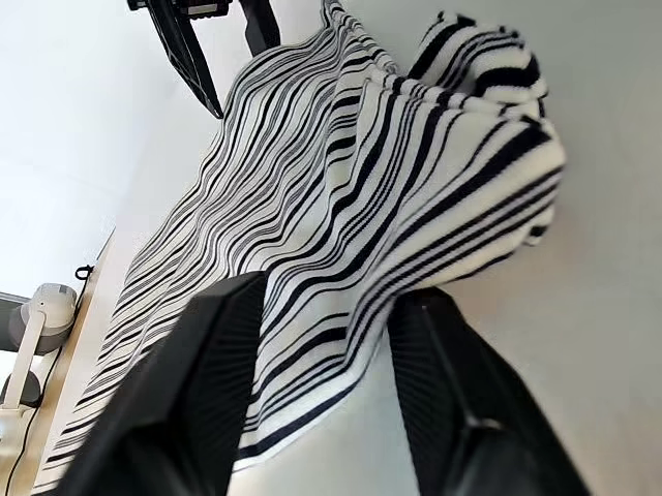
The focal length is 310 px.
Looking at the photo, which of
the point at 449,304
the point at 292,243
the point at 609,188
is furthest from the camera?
the point at 292,243

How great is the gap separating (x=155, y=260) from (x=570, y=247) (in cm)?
29.6

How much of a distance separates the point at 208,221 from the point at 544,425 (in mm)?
227

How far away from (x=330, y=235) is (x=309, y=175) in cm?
5.1

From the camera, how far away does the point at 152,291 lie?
0.261 metres

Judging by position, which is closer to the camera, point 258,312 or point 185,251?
point 258,312

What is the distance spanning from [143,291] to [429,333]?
279 mm

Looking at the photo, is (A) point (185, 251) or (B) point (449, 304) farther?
(A) point (185, 251)

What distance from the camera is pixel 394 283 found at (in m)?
0.079

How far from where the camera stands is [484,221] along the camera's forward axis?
0.246 feet

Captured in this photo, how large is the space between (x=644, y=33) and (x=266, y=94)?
0.188 m

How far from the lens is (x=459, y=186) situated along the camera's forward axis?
3.06 inches

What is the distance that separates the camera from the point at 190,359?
0.058m

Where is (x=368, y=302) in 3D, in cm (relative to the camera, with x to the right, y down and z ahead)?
(1.0, 1.0, 8.4)

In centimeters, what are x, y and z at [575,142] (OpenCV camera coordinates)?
(8.3, -4.2, 10.7)

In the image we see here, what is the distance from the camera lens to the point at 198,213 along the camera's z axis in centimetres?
24.9

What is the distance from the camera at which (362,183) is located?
0.383ft

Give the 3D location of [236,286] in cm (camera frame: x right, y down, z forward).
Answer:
(-2.4, 0.6, 7.9)

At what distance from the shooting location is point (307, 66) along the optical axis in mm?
201

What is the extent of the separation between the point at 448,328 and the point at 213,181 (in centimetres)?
22.4

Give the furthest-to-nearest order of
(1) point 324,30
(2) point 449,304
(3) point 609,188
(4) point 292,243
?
(1) point 324,30 > (4) point 292,243 > (3) point 609,188 > (2) point 449,304

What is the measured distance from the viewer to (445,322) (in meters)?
0.067

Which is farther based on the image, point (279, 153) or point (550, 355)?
point (279, 153)
